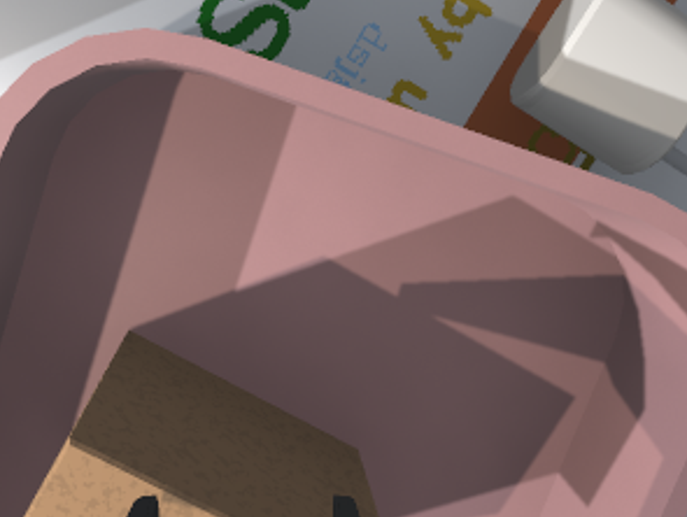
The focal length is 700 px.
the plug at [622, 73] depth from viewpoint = 17 cm
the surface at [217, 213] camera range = 19 cm
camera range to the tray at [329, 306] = 20 cm
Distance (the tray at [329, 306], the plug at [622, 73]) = 9 cm
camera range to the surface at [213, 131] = 18 cm
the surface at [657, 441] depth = 18 cm
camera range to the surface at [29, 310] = 19 cm
